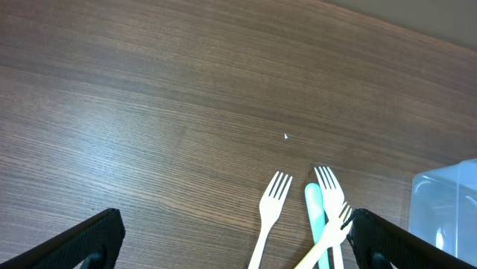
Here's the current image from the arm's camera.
- how much further forward from fingertips to the white fork @ [270, 213]
Answer in cm.
- The white fork @ [270, 213]: 14.3 centimetres.
